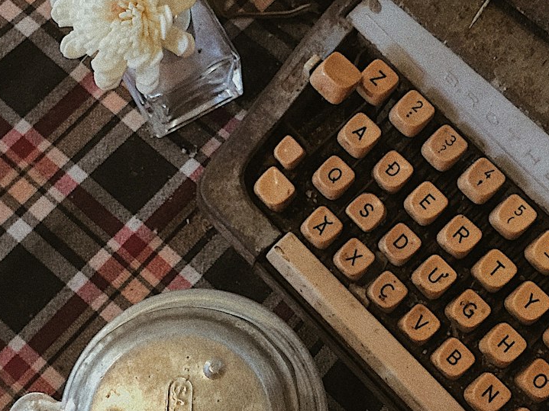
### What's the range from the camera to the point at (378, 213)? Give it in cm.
46 centimetres

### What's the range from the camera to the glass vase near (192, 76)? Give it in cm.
51 centimetres

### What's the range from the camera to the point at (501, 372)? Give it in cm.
46 centimetres

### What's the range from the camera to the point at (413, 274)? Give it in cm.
46 centimetres

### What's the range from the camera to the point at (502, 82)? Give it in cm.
46 centimetres

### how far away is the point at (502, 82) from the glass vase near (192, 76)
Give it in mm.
129 millimetres

